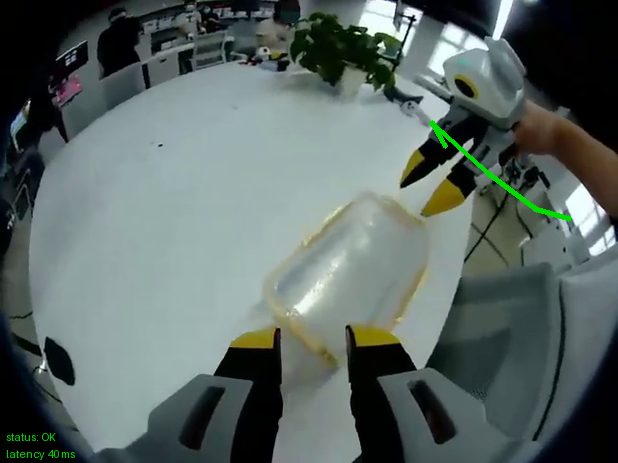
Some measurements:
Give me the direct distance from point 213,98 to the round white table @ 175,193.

0.378 m

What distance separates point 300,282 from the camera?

0.233 m

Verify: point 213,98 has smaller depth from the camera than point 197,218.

no

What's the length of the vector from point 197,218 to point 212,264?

0.074 m

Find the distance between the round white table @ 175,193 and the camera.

0.260 m

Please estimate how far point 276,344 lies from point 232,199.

0.234 m

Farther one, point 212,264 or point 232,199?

point 232,199

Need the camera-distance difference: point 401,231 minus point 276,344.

0.215 m

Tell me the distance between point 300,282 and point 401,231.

0.181 m

